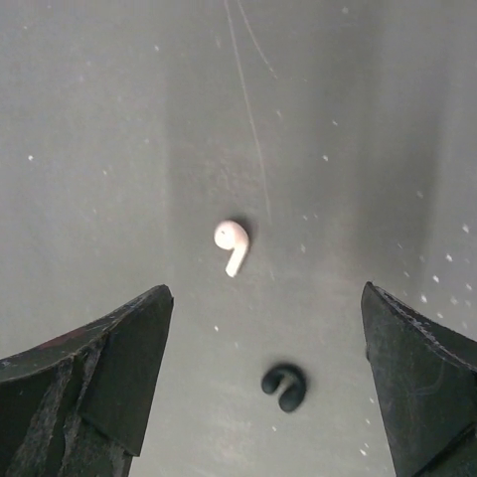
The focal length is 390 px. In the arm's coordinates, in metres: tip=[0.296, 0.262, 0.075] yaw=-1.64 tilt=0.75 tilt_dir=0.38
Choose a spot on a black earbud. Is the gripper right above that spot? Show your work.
Black earbud: pixel (292, 397)
Going straight down, the gripper lands at: (311, 257)
Gap right in the image ≈ -0.007 m
Gap up in the image ≈ -0.080 m
Image right, in the arm's axes = (cos(yaw), sin(yaw)) = (cos(-1.64), sin(-1.64)) = (-0.069, -0.998)
Image up, in the arm's axes = (-sin(yaw), cos(yaw)) = (0.998, -0.069)
Move = gap right × image right + gap up × image up = -0.007 × (-0.069, -0.998) + (-0.080) × (0.998, -0.069) = (-0.079, 0.013) m
Target = tip + move = (0.296, 0.262) + (-0.079, 0.013) = (0.217, 0.275) m
Distance to move = √((-0.079)² + 0.013²) = 0.080 m
Lined up (within 0.02 m)? 0.080 ≥ 0.02, so no
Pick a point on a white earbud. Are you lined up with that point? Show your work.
White earbud: pixel (231, 238)
Going straight down, the gripper lands at: (311, 257)
Gap right in the image ≈ -0.041 m
Gap up in the image ≈ 0.009 m
Image right, in the arm's axes = (cos(yaw), sin(yaw)) = (cos(-1.64), sin(-1.64)) = (-0.069, -0.998)
Image up, in the arm's axes = (-sin(yaw), cos(yaw)) = (0.998, -0.069)
Move = gap right × image right + gap up × image up = -0.041 × (-0.069, -0.998) + 0.009 × (0.998, -0.069) = (0.012, 0.040) m
Target = tip + move = (0.296, 0.262) + (0.012, 0.040) = (0.308, 0.302) m
Distance to move = √(0.012² + 0.040²) = 0.042 m
Lined up (within 0.02 m)? 0.042 ≥ 0.02, so no
